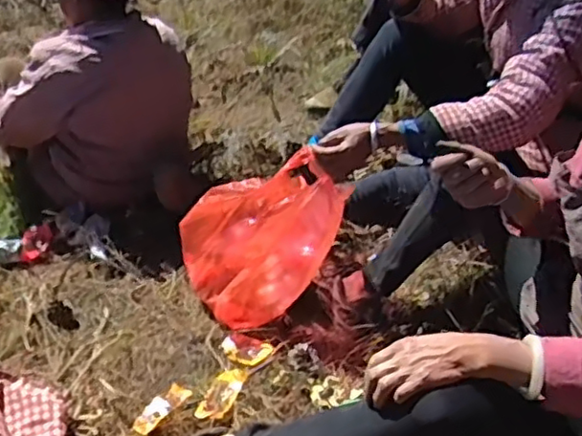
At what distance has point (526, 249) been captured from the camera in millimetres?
1073

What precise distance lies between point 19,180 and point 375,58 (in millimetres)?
957

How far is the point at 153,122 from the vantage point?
5.162ft

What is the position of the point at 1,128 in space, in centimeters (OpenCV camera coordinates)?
(-68.9, -21.3, 160.4)

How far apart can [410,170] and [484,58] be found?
32.3 cm

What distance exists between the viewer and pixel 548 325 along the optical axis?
997mm

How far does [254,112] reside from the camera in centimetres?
267.9

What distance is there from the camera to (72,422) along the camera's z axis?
3.803 feet

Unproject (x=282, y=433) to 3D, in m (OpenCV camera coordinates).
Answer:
(-0.011, 0.294, 0.901)

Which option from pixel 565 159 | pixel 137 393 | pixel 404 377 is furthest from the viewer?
pixel 137 393

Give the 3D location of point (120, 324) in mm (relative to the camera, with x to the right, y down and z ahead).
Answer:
(-355, 222, 1390)

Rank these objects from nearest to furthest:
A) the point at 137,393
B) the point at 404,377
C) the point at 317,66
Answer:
1. the point at 404,377
2. the point at 137,393
3. the point at 317,66

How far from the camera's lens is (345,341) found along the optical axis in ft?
4.356

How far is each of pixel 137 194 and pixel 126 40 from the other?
359 mm

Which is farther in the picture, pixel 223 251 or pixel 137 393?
pixel 223 251

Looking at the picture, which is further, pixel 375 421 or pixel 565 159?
pixel 565 159

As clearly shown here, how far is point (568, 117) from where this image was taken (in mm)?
1216

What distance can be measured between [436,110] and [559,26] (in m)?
0.269

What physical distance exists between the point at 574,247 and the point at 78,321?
993 mm

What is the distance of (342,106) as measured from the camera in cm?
164.1

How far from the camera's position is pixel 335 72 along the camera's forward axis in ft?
8.272

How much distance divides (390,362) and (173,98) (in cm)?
104.3

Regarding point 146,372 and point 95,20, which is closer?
point 146,372
